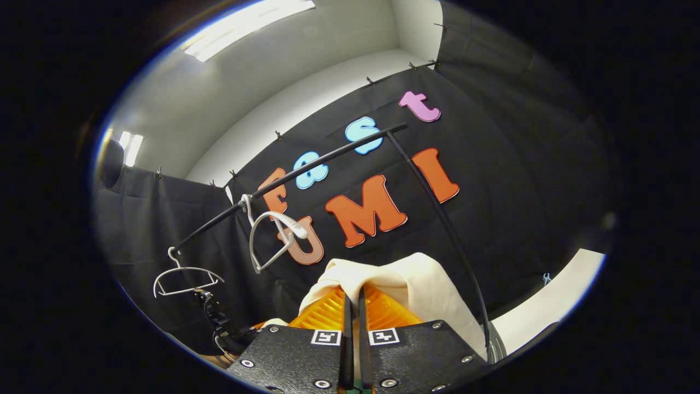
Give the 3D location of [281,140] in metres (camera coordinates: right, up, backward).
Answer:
(-0.612, 0.600, -1.361)

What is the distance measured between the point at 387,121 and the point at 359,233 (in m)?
0.927

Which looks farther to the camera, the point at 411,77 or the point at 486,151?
the point at 411,77

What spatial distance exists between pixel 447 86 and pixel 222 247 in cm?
243.4

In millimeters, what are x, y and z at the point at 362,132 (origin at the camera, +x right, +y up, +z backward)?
(75, 566, -1172)

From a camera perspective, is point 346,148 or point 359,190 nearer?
point 346,148

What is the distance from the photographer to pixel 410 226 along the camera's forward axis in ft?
2.841

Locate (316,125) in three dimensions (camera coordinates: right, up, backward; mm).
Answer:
(-296, 722, -1312)

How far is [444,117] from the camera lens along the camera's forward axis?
106.2cm

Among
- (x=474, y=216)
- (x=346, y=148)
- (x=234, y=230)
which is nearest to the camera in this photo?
(x=346, y=148)

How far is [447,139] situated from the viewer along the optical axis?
1.008 m

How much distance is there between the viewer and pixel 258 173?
4.306 feet

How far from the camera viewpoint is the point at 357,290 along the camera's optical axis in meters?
0.111

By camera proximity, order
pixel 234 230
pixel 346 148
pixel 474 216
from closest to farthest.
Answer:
pixel 346 148, pixel 474 216, pixel 234 230

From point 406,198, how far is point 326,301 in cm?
87.7

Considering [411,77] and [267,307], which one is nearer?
[267,307]

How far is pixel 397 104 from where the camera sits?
119.5 cm

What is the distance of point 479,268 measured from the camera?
28.57 inches

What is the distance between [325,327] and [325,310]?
1.9 cm

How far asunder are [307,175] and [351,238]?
1.848ft

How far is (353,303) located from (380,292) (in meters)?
0.023

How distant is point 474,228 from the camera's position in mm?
811

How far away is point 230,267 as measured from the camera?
885 millimetres
